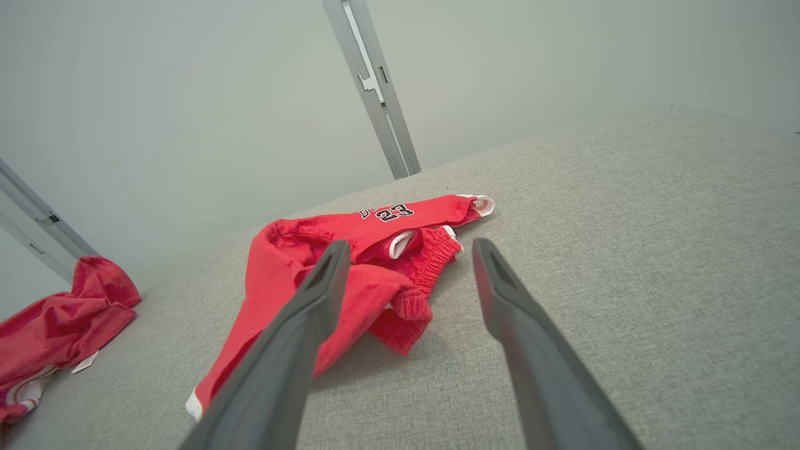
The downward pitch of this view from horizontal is 34 degrees.
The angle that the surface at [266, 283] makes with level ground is 41 degrees.
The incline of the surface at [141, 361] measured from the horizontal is 0 degrees.
